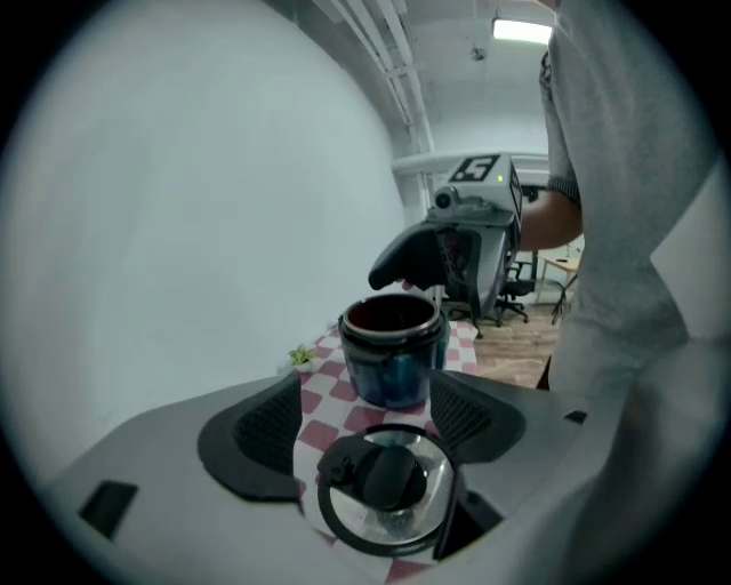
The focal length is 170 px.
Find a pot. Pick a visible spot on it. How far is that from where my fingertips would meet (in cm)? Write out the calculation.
Where the fingertips would meet: pixel (377, 368), depth ≈ 11.0 cm
Pot: pixel (395, 350), depth ≈ 28.3 cm
Forward = object depth − fingertip depth = 28.3 − 11.0 = 17.3 cm
Right of the fingertips ≈ 4.3 cm
Down from the fingertips ≈ 5.1 cm
Straight-line distance = √(forward² + right² + down²) = √(17.3² + 4.3² + 5.1²) = 18.5 cm
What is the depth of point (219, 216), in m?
0.350
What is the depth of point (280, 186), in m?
0.521
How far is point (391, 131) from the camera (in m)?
1.825
